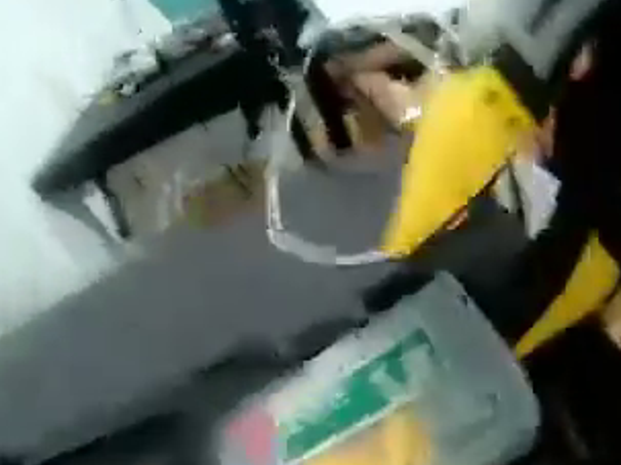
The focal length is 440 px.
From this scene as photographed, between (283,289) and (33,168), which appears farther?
(33,168)

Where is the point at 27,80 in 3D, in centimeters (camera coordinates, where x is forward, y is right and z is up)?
(115.0, -87.0, 55.4)

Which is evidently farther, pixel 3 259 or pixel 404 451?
pixel 3 259

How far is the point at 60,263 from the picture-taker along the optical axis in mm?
952

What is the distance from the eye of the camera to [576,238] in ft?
0.422

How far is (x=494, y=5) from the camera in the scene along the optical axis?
117 mm

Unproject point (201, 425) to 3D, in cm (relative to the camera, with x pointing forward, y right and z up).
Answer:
(17.8, -4.8, -8.7)

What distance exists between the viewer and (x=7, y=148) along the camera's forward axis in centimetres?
92.3

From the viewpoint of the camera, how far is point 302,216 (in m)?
0.338

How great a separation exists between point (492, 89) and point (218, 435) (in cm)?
16.8

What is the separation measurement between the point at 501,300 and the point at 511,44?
0.340 ft

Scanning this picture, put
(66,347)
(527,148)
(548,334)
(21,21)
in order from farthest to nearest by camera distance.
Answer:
(21,21), (66,347), (548,334), (527,148)

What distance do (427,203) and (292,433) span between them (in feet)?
0.328

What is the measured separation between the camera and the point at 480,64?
0.372 ft

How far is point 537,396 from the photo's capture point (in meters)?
0.135

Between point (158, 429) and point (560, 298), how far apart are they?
185mm

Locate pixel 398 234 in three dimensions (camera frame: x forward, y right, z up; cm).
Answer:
(12.1, 2.5, 0.0)

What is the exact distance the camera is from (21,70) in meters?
1.137

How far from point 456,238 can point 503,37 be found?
4.52 inches

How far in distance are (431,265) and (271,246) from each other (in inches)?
5.82

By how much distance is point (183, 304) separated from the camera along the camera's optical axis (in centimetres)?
31.2

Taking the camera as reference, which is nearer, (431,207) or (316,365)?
(431,207)

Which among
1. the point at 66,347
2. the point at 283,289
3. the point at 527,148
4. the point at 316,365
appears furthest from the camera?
the point at 66,347
